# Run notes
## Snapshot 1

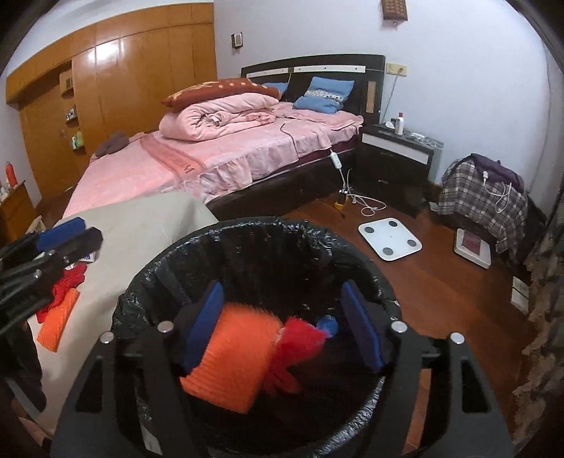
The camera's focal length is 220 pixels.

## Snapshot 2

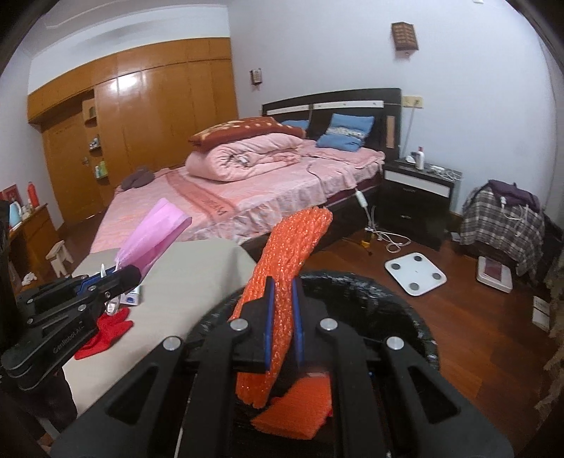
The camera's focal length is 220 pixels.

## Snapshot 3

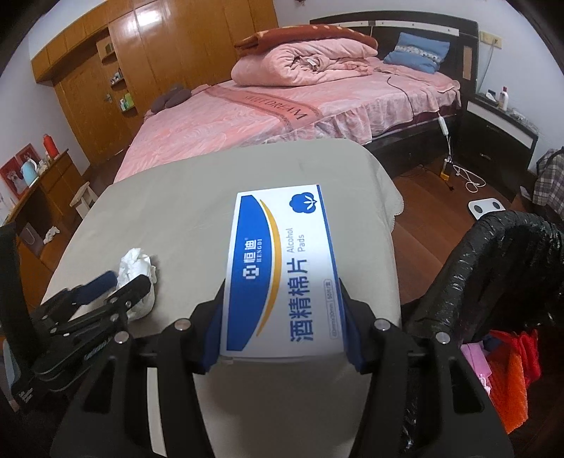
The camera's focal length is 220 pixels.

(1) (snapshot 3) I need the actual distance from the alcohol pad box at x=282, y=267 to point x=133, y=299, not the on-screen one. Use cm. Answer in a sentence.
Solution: A straight line from the alcohol pad box at x=282, y=267 to point x=133, y=299 would be 12.9 cm long.
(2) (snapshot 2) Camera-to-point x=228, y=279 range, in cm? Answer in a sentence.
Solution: Point x=228, y=279 lies at roughly 44.5 cm from the camera.
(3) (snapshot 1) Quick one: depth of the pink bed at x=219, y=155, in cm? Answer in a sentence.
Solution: The distance from the camera to the pink bed at x=219, y=155 is 89.4 cm.
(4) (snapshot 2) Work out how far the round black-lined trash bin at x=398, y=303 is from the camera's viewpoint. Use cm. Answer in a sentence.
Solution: The range from the camera to the round black-lined trash bin at x=398, y=303 is 27.4 cm.
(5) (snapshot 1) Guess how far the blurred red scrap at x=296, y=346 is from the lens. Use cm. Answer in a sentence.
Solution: The blurred red scrap at x=296, y=346 has a depth from the camera of 27.6 cm.
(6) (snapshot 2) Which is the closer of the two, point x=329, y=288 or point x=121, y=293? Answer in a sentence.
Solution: From the camera's viewpoint, the closer of point x=329, y=288 and point x=121, y=293 is point x=121, y=293.
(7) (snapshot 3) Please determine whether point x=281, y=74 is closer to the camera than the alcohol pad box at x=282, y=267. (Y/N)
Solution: N
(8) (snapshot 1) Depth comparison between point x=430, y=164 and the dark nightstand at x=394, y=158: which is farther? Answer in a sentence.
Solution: Of point x=430, y=164 and the dark nightstand at x=394, y=158, the camera is farther from the dark nightstand at x=394, y=158.
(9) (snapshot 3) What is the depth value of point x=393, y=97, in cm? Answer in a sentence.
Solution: The distance from the camera to point x=393, y=97 comes out to 69.0 cm.
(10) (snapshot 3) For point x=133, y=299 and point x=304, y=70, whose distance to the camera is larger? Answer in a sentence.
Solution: Between point x=304, y=70 and point x=133, y=299, the one that lies farther from the camera is point x=304, y=70.
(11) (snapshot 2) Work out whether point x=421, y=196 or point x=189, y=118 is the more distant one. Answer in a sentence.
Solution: Given point x=421, y=196 and point x=189, y=118, the farther one from the lens is point x=189, y=118.
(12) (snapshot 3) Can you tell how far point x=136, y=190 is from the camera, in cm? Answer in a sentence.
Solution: From the lens, point x=136, y=190 is about 33.3 cm away.
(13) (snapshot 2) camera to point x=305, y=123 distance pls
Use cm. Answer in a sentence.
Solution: The camera is separated from point x=305, y=123 by 202.4 cm.
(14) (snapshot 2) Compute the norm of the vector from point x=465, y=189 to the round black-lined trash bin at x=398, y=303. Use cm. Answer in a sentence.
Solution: Taking depth into account, point x=465, y=189 and the round black-lined trash bin at x=398, y=303 are 143.0 cm apart.
